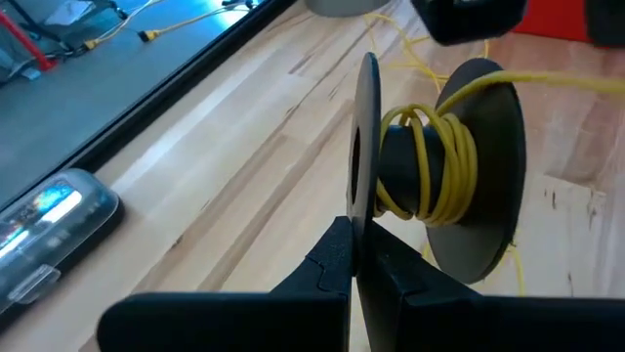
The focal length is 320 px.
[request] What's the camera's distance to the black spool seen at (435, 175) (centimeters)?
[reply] about 10.8 centimeters
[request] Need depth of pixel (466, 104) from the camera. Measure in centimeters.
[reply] about 11.3 centimeters
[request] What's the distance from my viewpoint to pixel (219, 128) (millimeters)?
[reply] about 326 millimeters
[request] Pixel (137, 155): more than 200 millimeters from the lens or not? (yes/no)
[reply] yes
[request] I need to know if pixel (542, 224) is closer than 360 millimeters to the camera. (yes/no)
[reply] yes
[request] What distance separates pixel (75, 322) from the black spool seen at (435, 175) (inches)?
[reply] about 10.2 inches
